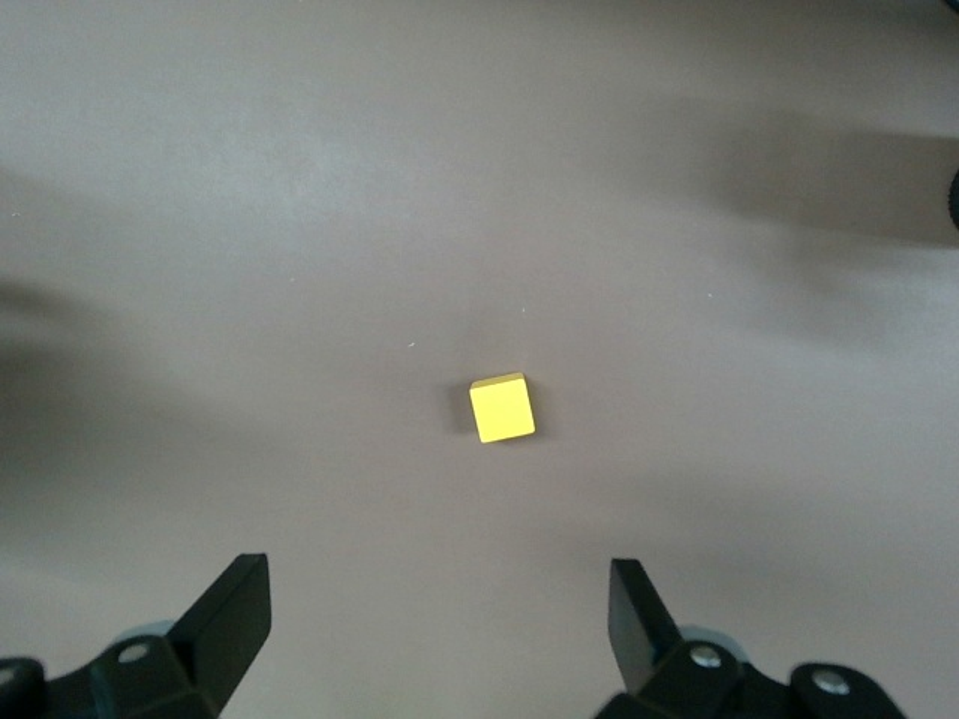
What's the forward offset of the yellow block seen at column 501, row 397 from the fingertips along the tool axis? Use a full sentence.
In the pointing direction, the distance still to close between the jaws and the yellow block seen at column 501, row 397 is 0.349 metres.
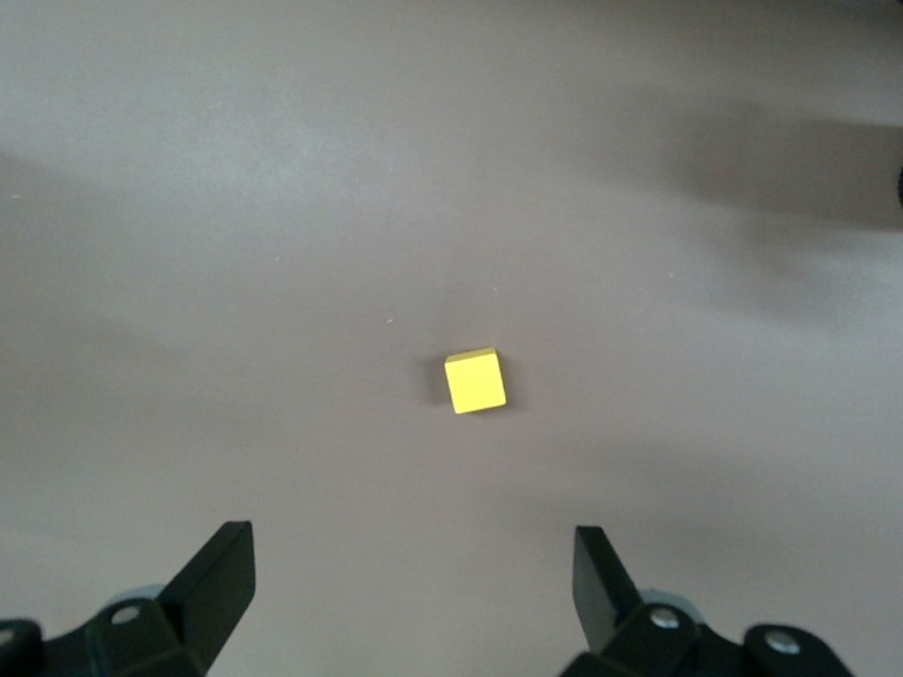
What's the forward offset of the yellow block seen at column 474, row 374 from the fingertips along the tool axis? Use a full sentence.
In the pointing direction, the distance still to close between the jaws and the yellow block seen at column 474, row 374 is 0.347 metres.
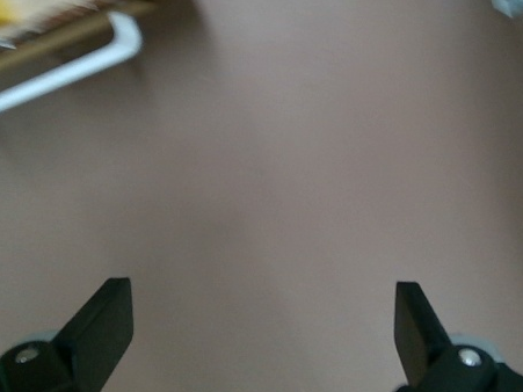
What's the forward offset of the white handle seen at column 125, row 45 from the fingertips along the tool axis? Use a full sentence.
In the pointing direction, the distance still to close between the jaws and the white handle seen at column 125, row 45 is 0.219 metres.
